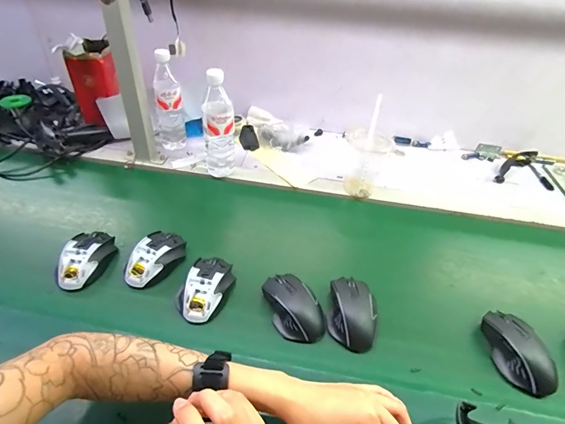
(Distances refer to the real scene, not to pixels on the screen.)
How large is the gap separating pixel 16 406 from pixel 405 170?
0.832m

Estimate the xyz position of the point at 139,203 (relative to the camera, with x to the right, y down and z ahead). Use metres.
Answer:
(-0.307, -0.018, 0.748)

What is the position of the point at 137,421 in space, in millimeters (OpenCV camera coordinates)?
(-168, 241, 400)

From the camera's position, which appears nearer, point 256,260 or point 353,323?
point 353,323

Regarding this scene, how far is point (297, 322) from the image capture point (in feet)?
1.674

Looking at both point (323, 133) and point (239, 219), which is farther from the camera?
point (323, 133)

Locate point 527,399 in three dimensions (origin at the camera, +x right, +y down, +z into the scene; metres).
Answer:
(0.322, 0.248, 0.480)

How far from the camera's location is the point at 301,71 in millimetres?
914

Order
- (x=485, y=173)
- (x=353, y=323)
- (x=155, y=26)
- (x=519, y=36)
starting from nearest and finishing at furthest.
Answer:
(x=353, y=323)
(x=155, y=26)
(x=519, y=36)
(x=485, y=173)

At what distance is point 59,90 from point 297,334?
978mm

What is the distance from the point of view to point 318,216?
2.640 feet

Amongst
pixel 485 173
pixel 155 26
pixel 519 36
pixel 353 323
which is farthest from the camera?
pixel 485 173

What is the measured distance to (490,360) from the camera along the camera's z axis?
52.0 centimetres

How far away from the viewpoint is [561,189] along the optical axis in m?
0.860

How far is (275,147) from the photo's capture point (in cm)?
89.1

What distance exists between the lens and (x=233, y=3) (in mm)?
777

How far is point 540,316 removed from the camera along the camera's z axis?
1.917 feet

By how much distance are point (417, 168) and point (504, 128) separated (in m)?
0.259

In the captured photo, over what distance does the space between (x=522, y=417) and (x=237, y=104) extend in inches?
34.09

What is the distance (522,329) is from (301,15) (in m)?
0.754

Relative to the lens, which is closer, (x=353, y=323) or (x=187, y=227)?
(x=353, y=323)

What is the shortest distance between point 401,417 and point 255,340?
0.221 metres

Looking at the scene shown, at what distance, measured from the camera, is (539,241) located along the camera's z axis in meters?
0.710
